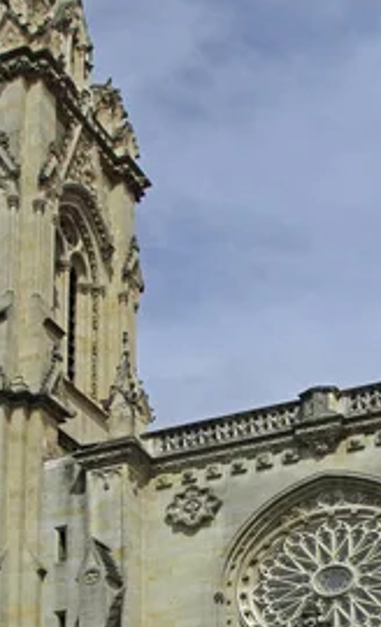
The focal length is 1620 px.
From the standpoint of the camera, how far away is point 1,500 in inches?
1378

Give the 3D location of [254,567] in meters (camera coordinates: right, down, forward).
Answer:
(1.34, 5.35, 34.06)

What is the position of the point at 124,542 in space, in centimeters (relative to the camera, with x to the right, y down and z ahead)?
(-140, 483, 3416)

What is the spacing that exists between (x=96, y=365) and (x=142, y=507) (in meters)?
6.48

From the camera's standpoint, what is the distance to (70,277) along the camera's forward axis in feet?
136

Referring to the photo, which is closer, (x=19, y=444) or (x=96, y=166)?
(x=19, y=444)

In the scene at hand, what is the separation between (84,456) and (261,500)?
4063mm

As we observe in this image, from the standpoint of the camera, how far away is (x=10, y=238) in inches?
1508

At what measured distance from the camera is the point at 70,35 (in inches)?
1747

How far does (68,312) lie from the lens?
1592 inches

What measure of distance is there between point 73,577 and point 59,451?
351 centimetres

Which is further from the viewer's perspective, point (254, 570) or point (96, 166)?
point (96, 166)

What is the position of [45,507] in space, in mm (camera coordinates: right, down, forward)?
(-3208, 4285, 35791)

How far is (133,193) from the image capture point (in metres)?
44.6

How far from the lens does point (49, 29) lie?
138 ft

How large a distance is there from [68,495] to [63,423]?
2.38 m

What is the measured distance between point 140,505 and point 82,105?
40.9 ft

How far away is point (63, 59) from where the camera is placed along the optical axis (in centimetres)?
4325

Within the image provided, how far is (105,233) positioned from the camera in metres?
42.7

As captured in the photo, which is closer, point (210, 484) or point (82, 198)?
point (210, 484)

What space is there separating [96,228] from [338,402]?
34.9 ft
